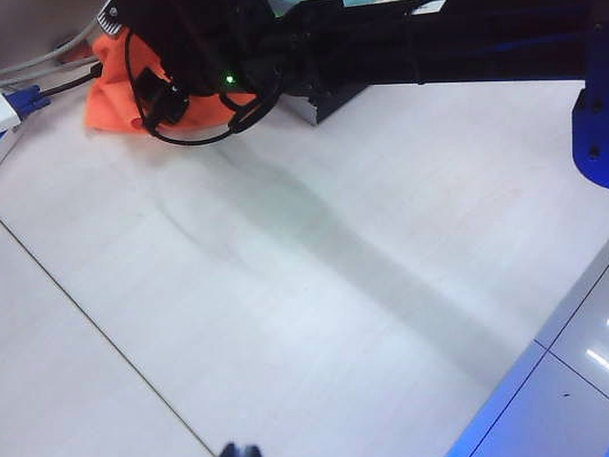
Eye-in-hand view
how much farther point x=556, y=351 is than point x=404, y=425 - 88.6 cm
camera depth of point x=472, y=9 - 32.8 cm
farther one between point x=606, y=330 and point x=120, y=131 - Point x=606, y=330
